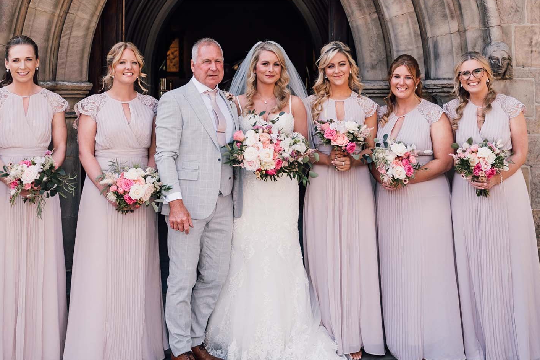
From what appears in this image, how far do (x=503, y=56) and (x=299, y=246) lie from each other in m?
2.01

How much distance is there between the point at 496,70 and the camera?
525 cm

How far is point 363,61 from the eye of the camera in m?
5.76

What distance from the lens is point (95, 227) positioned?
4.52 metres

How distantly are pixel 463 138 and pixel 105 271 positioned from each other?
7.99ft

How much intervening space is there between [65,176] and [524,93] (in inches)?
131

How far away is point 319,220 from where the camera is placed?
489 cm

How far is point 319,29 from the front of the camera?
8.77m

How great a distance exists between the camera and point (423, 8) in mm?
5474

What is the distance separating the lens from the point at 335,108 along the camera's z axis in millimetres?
4906

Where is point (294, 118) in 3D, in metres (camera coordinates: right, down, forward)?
(0.16, -0.41, 4.83)

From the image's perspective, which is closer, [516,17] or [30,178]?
[30,178]

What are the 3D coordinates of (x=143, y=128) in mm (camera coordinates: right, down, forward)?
(-801, -325, 4627)

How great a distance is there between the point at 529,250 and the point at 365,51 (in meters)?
2.02

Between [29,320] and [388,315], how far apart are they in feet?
7.57

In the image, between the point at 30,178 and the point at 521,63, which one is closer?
the point at 30,178

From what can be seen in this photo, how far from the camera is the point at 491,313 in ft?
15.3

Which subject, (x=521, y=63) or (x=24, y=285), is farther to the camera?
(x=521, y=63)

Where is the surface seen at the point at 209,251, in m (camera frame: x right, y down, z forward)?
(-0.38, 0.45, 4.62)

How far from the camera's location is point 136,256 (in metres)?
4.59

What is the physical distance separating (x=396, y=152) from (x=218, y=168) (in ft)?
3.64
